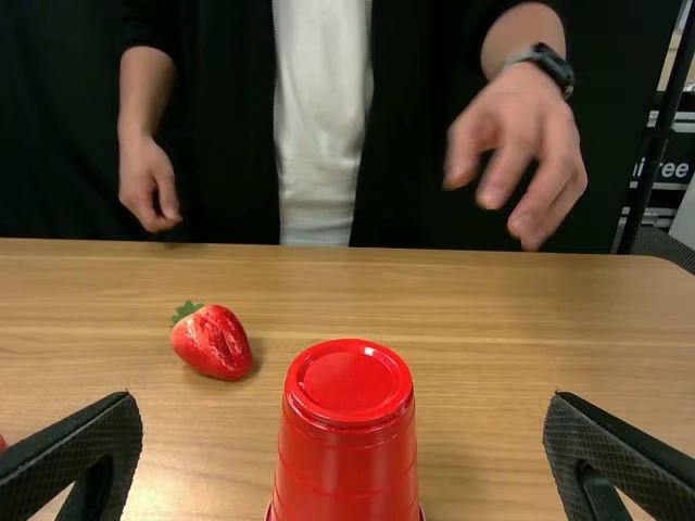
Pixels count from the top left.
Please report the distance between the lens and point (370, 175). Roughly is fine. 65 centimetres
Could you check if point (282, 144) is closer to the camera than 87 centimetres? yes
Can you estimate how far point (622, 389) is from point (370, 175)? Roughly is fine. 42 centimetres
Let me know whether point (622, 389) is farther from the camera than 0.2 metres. yes
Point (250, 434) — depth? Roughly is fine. 32 centimetres
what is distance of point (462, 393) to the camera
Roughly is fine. 36 centimetres
